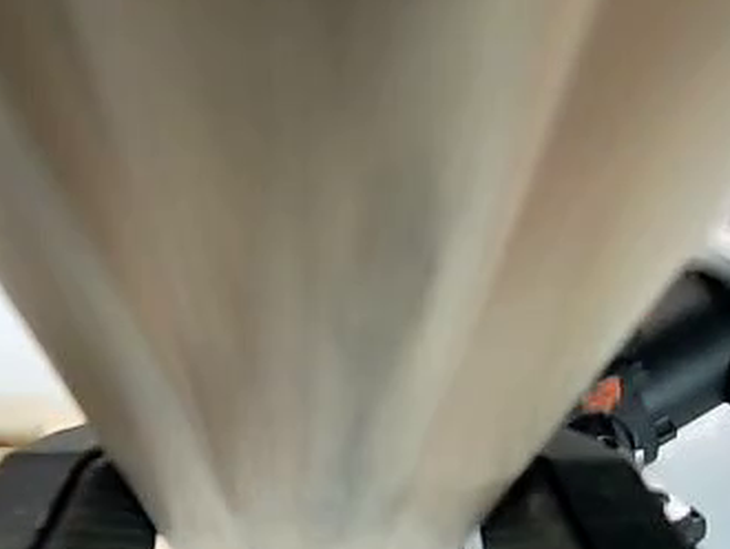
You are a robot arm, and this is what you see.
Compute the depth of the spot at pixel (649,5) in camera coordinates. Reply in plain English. Seen from the camera, the spot at pixel (649,5) lies at a depth of 4.2 cm.
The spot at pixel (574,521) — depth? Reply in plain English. The range from the camera to the spot at pixel (574,521) is 6.2 cm.
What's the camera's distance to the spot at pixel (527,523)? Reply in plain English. Measured from the camera, the spot at pixel (527,523) is 6.8 cm away.
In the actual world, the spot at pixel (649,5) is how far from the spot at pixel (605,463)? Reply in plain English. The distance from the spot at pixel (649,5) to the spot at pixel (605,463) is 4.6 cm.
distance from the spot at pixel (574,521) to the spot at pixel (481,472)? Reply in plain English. The estimated distance from the spot at pixel (481,472) to the spot at pixel (574,521) is 1.1 cm.
